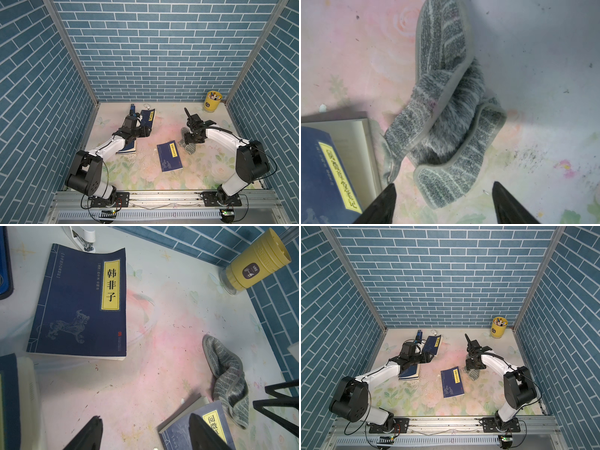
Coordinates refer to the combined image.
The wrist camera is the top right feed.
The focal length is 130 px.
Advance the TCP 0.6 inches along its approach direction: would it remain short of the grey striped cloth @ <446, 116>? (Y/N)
Y

